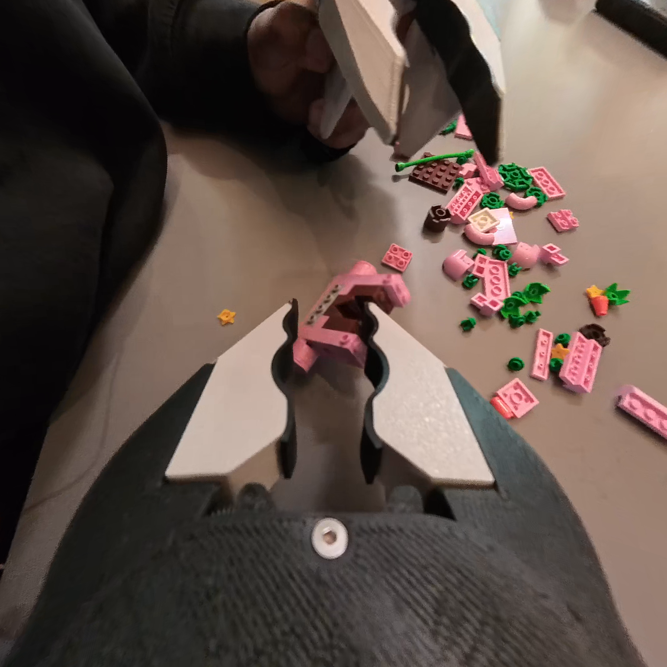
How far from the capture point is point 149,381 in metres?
0.161

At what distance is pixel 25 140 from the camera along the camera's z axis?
0.138 metres

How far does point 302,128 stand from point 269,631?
0.289 metres

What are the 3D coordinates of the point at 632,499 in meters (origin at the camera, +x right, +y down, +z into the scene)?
(0.147, 0.082, 0.149)

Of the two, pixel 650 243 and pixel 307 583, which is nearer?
pixel 307 583

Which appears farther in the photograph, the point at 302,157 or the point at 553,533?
the point at 302,157

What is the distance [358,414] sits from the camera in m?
0.160

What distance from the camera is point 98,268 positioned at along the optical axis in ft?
0.541

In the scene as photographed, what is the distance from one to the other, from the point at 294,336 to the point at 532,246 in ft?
0.619

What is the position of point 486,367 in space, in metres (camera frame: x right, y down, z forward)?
(0.088, 0.020, 0.174)

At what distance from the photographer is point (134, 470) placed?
0.064 m

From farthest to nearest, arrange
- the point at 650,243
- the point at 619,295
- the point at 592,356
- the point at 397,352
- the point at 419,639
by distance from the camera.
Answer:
1. the point at 650,243
2. the point at 619,295
3. the point at 592,356
4. the point at 397,352
5. the point at 419,639

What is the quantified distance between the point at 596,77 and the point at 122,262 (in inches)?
18.63

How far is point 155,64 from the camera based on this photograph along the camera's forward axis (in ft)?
0.708

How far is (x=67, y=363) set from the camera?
15.1 cm

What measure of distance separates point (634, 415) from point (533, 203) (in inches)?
6.01

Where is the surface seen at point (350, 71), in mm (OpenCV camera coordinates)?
(6, -97, 110)

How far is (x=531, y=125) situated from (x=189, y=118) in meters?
0.299

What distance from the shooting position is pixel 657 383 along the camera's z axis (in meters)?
0.175

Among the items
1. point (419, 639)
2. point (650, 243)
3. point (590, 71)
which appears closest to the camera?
point (419, 639)

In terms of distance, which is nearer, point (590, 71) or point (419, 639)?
point (419, 639)

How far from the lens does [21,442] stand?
0.465 feet

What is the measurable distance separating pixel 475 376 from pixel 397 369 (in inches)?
3.98
